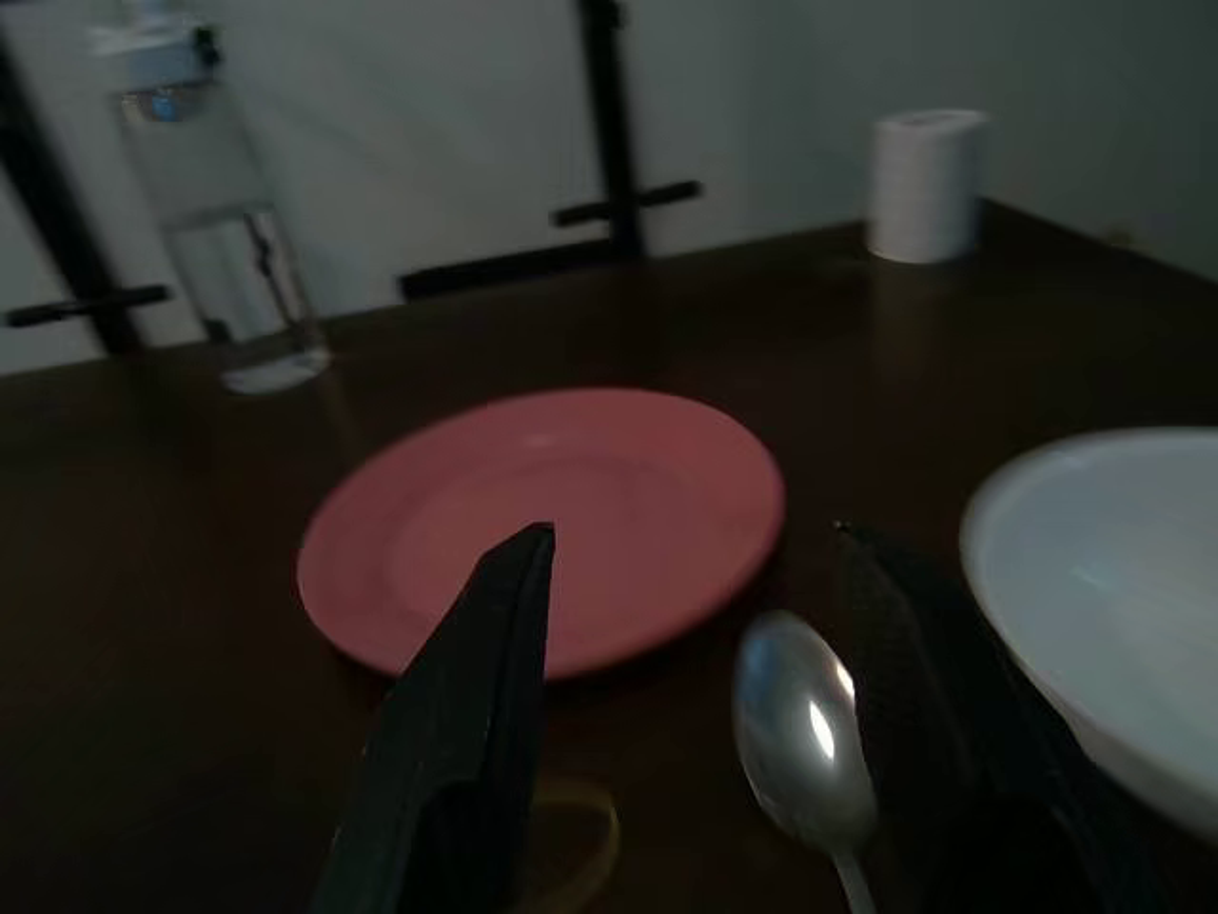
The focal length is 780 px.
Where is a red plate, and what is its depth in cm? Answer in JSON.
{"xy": [661, 494], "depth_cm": 34.9}
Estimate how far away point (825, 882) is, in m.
0.19
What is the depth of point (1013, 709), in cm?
7.0
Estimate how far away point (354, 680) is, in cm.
27.4
